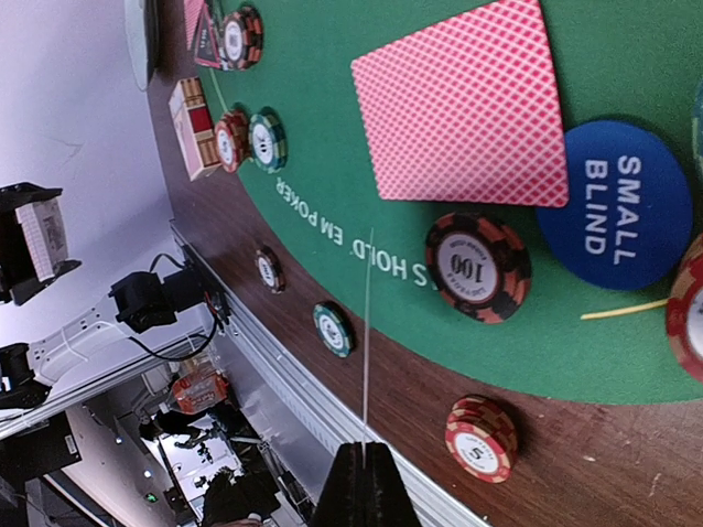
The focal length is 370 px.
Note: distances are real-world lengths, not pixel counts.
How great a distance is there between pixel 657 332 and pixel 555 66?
8.3 cm

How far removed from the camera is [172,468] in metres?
3.32

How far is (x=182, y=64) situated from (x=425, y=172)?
33.6 cm

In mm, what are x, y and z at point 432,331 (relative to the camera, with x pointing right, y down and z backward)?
(38, 32, -172)

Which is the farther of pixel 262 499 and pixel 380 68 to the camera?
pixel 262 499

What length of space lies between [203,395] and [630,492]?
970 mm

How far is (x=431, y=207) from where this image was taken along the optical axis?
14.4 centimetres

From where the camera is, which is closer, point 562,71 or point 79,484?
point 562,71

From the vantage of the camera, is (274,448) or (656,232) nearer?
(656,232)

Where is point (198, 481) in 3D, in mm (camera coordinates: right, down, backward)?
(-1627, 2310, -3287)

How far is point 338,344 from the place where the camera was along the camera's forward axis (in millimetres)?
253

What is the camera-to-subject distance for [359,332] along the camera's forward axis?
0.773 feet

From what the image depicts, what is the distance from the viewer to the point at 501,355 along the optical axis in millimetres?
141

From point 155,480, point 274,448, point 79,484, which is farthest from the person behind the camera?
point 155,480

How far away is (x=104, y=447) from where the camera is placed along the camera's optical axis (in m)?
3.84

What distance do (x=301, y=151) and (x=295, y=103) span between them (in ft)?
0.09

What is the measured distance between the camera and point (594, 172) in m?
0.09

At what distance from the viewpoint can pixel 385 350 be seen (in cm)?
21.8

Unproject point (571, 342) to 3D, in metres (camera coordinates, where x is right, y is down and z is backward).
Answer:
(0.076, 0.027, -0.112)

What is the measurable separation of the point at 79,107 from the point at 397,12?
0.67m

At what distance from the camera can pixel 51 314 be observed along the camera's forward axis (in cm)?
61.6

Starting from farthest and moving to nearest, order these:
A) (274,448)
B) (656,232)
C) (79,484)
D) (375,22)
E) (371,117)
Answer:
(79,484) > (274,448) > (371,117) > (375,22) > (656,232)

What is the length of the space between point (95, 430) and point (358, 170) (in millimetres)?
5515
